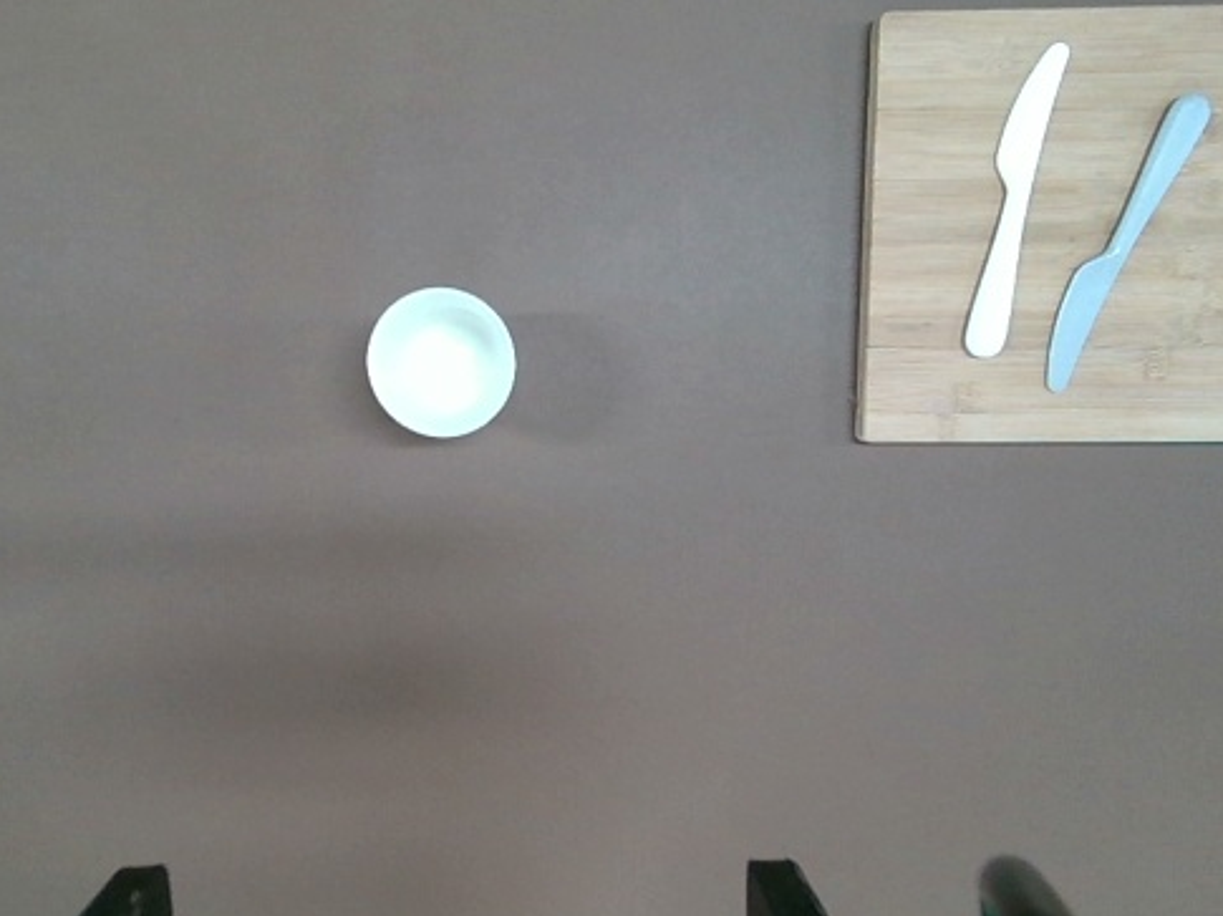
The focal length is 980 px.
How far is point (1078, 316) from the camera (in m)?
0.555
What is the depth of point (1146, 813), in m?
0.611
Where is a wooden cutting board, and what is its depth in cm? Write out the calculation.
Location: (1199, 354)
Opposite edges: (1090, 8), (1090, 440)
Size in the image = 440 - 8 = 432 px
True size ≈ 23.9 cm
Distance = focal length × true size / size in the image = 980 × 23.9 / 432 = 54.2 cm
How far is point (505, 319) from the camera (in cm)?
57.9
